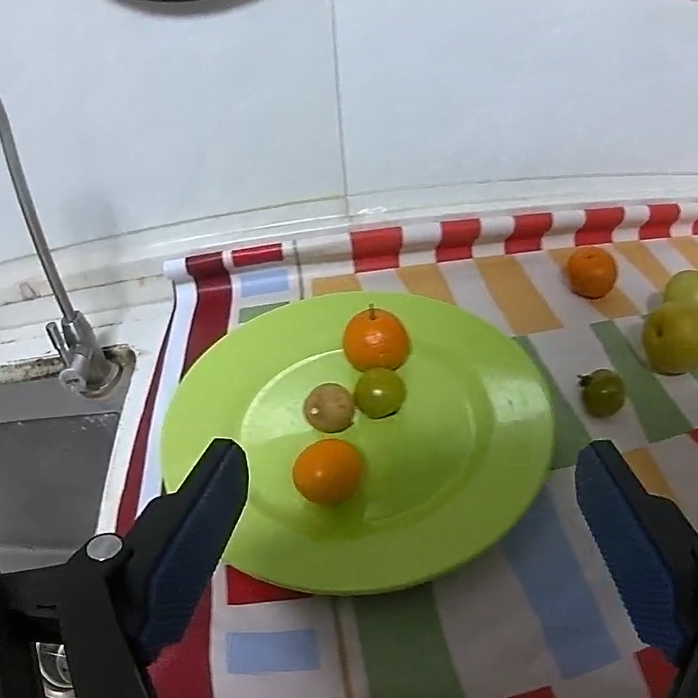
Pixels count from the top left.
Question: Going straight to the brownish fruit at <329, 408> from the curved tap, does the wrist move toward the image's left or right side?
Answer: Right

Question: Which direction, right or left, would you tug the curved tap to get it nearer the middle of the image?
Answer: Right

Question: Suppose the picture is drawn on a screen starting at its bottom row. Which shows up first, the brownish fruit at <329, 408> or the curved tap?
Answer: The brownish fruit

